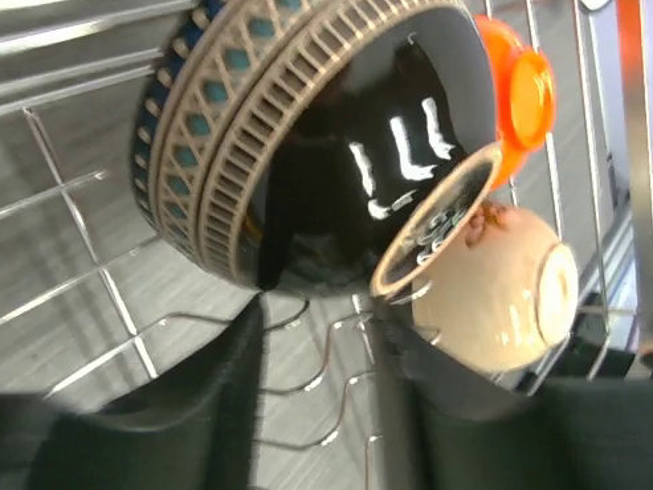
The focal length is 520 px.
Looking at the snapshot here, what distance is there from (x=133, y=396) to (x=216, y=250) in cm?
6.0

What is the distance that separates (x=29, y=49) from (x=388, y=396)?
6.94 inches

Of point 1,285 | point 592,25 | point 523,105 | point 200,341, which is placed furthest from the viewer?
point 592,25

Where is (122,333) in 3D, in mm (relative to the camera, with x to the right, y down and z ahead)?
(-85, 37, 217)

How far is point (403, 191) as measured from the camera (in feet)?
0.412

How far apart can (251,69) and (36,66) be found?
120 millimetres

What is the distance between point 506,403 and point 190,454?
4.2cm

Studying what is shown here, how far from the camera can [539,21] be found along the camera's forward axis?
1.518 feet

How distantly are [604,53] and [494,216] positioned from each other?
42.1 cm

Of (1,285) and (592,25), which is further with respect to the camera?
(592,25)

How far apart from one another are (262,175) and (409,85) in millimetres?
40

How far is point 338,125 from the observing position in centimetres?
11.6

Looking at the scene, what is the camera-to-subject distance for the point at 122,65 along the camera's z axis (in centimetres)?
20.9

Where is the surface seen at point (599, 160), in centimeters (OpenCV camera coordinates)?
(31.5, -9.7, 59.2)

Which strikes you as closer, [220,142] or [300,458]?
[220,142]

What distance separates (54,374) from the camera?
200 mm

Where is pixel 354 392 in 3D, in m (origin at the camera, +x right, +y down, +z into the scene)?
(0.017, 0.091, 0.322)

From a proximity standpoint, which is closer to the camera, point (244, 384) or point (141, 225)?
point (244, 384)

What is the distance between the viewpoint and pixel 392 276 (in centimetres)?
14.2

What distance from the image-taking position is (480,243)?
0.297 meters

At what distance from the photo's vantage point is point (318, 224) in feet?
0.404

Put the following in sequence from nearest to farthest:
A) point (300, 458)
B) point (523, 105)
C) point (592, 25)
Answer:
point (523, 105)
point (300, 458)
point (592, 25)

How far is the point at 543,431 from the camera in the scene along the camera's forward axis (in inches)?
1.63
